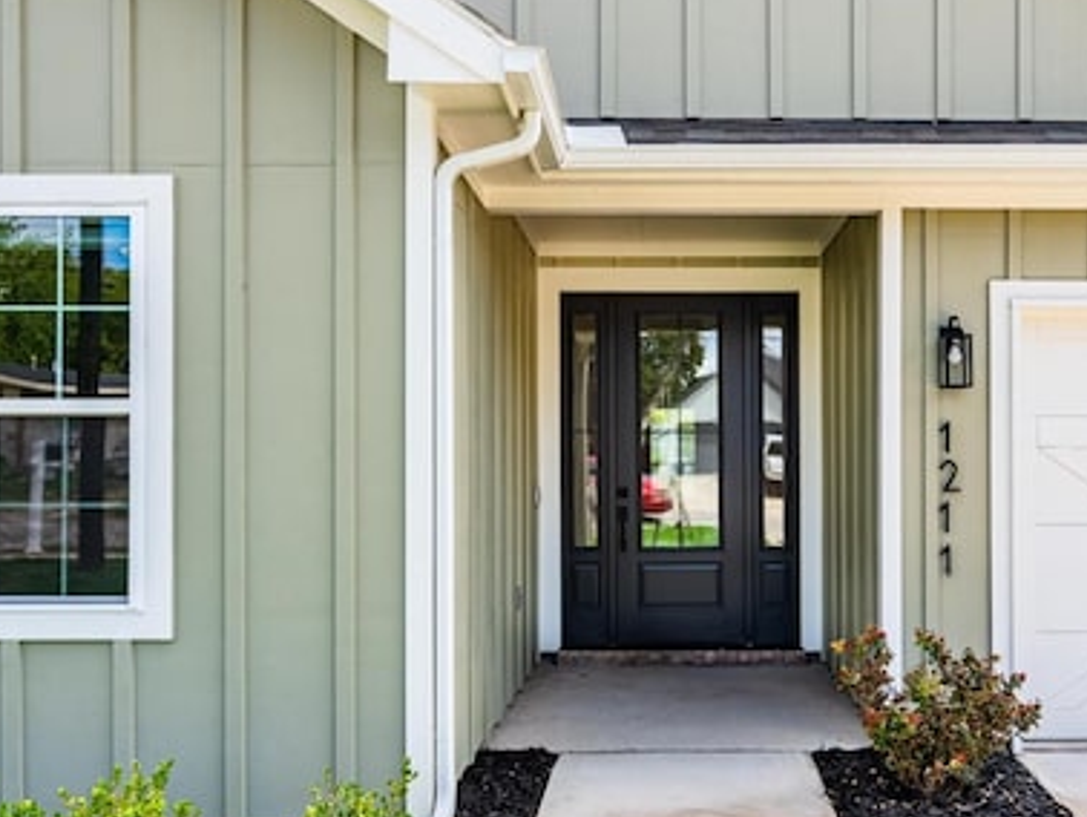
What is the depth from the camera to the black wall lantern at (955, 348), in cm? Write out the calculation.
Edge pixels: (955, 315), (954, 389)
Real size across the line of sight ≈ 36.3 cm
Apparent size = sqrt((955 - 954)^2 + (389 - 315)^2) = 74 px
Focal length ≈ 1140 px
Depth = focal length * real size / apparent size = 1140 * 36.3 / 74 = 559.2 cm
